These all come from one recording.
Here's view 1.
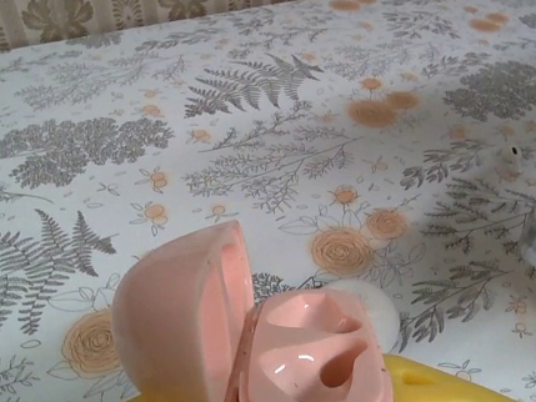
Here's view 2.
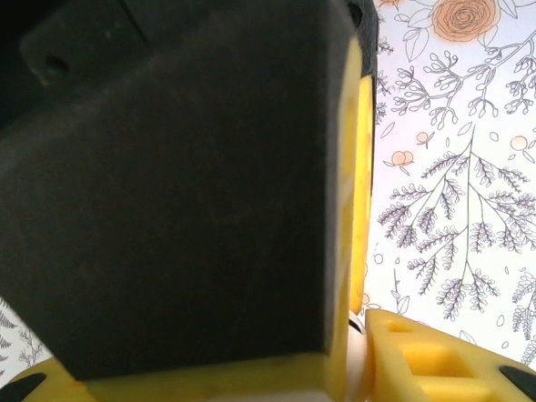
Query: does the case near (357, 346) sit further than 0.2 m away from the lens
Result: No.
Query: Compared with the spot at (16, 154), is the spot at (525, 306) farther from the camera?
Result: Yes.
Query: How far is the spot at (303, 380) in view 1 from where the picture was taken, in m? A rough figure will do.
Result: 0.07
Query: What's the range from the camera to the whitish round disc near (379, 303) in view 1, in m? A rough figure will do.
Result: 0.28
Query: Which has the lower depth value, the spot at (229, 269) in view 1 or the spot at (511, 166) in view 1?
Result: spot at (229, 269) in view 1
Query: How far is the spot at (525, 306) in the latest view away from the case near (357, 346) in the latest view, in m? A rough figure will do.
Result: 0.18
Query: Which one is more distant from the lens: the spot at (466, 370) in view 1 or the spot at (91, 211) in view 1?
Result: spot at (91, 211) in view 1
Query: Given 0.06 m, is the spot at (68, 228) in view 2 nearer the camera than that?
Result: Yes.
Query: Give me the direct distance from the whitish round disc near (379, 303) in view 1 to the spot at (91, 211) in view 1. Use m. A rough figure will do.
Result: 0.20
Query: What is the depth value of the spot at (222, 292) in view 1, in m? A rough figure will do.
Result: 0.07
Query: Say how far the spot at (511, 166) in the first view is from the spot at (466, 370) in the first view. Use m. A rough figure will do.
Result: 0.20
